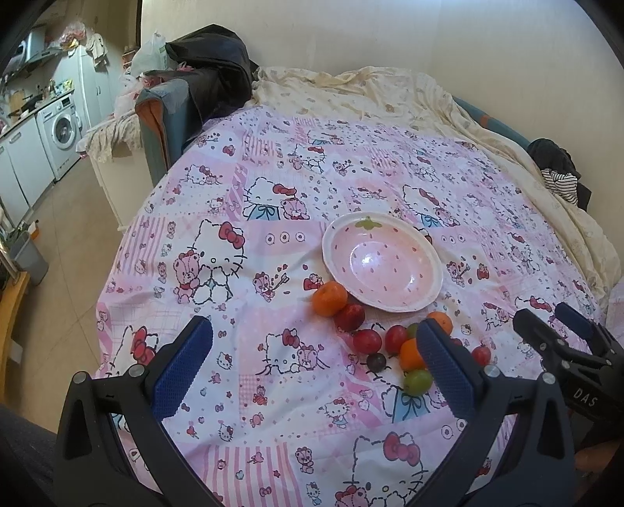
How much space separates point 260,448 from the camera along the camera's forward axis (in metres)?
0.161

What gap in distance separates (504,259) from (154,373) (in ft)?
1.814

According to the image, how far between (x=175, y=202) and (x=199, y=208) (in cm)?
4.8

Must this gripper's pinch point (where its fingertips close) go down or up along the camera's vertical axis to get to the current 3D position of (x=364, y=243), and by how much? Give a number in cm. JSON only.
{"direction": "up", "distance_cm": 4.7}

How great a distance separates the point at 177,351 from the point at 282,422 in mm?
177

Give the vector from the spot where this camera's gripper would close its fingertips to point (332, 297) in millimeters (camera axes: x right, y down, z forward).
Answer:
(22, 20, 144)

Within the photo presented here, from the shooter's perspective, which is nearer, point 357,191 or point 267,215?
point 267,215

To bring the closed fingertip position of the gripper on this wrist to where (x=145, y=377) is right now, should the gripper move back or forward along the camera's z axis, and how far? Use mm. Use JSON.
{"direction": "back", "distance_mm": 73}

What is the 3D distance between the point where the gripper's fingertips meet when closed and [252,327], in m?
0.150

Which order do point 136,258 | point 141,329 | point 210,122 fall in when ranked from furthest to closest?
point 210,122 → point 136,258 → point 141,329

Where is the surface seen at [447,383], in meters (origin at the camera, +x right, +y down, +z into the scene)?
(0.051, 0.050, 0.071)

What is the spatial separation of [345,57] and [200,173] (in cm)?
145.7

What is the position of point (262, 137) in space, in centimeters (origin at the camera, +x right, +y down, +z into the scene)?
(-13.5, -29.7, 57.5)

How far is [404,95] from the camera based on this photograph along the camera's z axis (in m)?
1.179

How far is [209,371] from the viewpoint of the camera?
0.690 ft

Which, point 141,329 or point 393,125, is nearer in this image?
point 141,329

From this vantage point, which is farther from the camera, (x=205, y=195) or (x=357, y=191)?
(x=357, y=191)

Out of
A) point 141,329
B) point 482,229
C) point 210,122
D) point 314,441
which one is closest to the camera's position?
point 314,441

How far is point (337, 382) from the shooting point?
0.772 feet

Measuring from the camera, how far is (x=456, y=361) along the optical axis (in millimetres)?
69

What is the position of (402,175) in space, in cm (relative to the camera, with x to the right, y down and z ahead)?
(22.0, -18.5, 54.5)

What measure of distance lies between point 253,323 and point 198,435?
0.464ft

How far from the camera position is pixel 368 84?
1154 millimetres

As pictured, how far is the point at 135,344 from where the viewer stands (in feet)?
0.629

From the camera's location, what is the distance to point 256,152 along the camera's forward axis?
19.79 inches

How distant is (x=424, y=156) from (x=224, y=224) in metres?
0.630

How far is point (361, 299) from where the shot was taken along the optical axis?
0.953 feet
